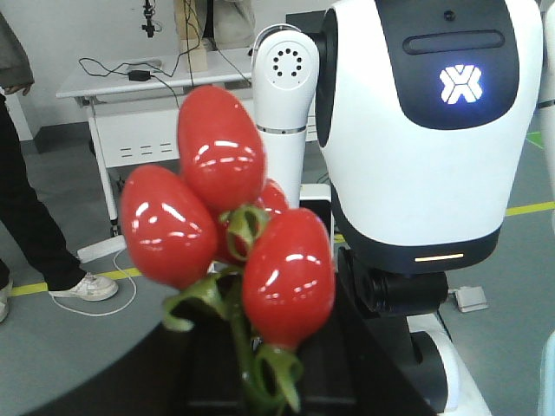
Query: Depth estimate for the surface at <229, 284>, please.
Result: approx. 93 mm
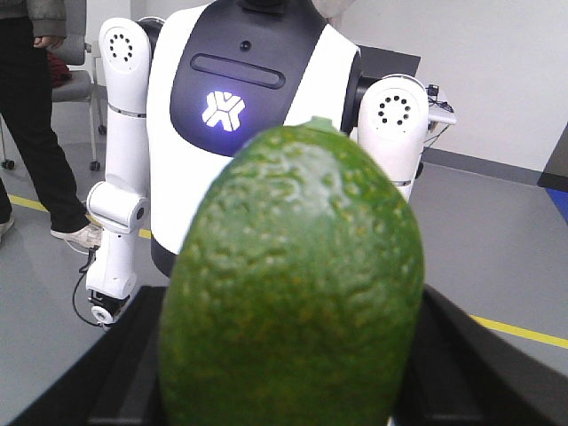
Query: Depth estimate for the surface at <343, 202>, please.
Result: approx. 87 mm
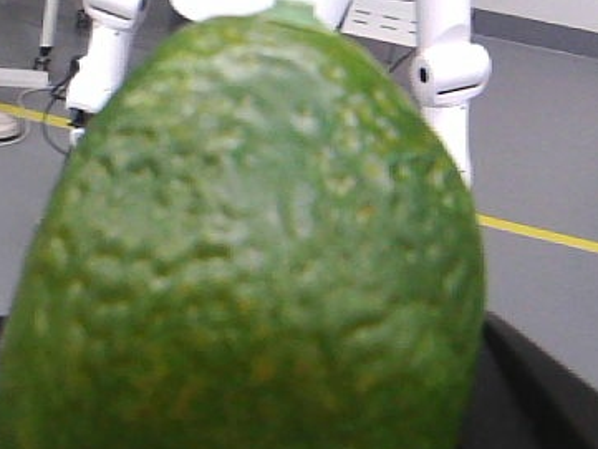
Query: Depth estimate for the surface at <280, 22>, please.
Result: approx. 99 mm
